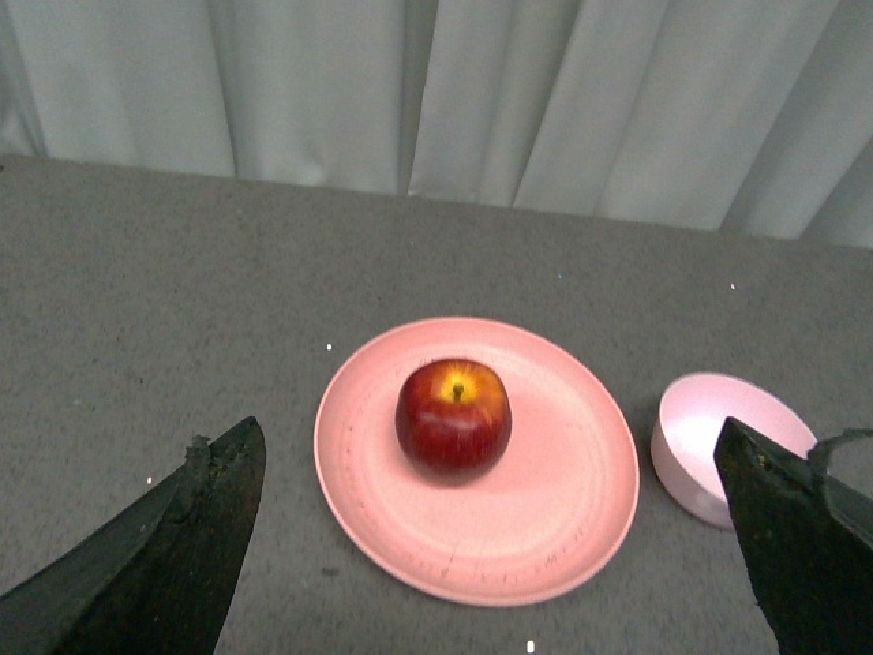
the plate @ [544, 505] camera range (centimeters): 37.7
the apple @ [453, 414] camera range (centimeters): 33.5
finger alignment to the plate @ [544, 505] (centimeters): right by 6.6, then down by 22.4
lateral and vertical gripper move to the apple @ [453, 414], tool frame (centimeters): right by 0.1, then down by 14.2
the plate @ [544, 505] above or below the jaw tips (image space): below
